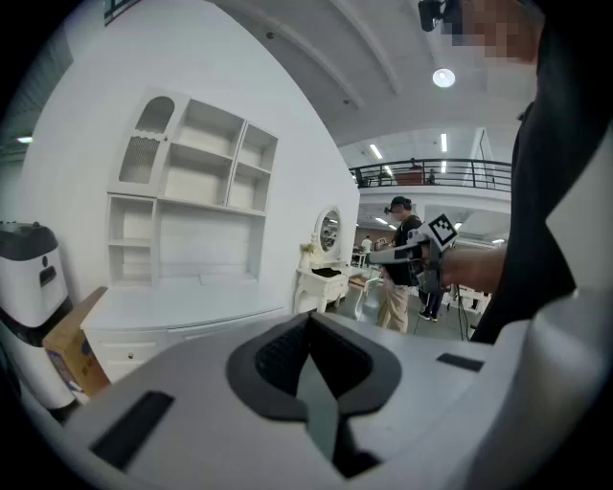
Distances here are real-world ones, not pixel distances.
### How far are the spot at pixel (199, 240) and the spot at pixel (247, 224) from each other?
roughly 39.8 cm

### Work out how far the spot at pixel (287, 181) is from the camera's viewpoint.
roughly 135.9 cm

### What's the depth of the spot at pixel (247, 224) in this frame?
roughly 115.3 cm

### Estimate how far the spot at pixel (352, 160) lies from the spot at pixel (251, 247) in the physical scene.
roughly 542.7 cm

### At what distance from the camera does the spot at pixel (199, 240) appear?
roughly 90.8 cm

### Tell me the distance from the viewpoint to the spot at pixel (228, 243).
roughly 106.5 cm

### Would the spot at pixel (251, 247) be more than 90 cm from the camera in this shot?
yes

